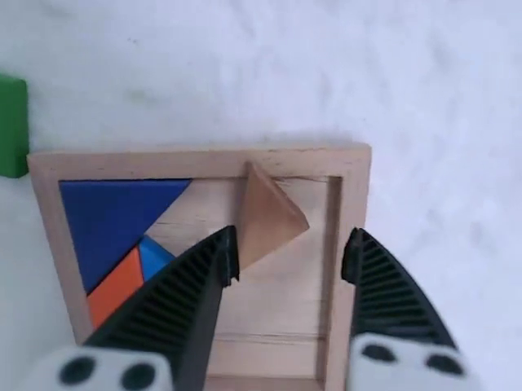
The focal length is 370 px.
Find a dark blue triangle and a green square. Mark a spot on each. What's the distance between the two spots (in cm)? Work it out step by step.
Dark blue triangle: at (111, 213), depth ≈ 13.4 cm
Green square: at (13, 89), depth ≈ 12.1 cm
Gap in the image plane ≈ 5.0 cm
Depth gap = 13.4 − 12.1 = 1.3 cm
Distance = √(gap in the image plane² + depth gap²) = √(5.0² + 1.3²) = 5.2 cm
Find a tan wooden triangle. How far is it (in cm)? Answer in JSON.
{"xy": [272, 220], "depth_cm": 13.1}
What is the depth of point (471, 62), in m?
0.12
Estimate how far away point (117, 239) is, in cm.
13.8
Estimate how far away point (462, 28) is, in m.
0.12
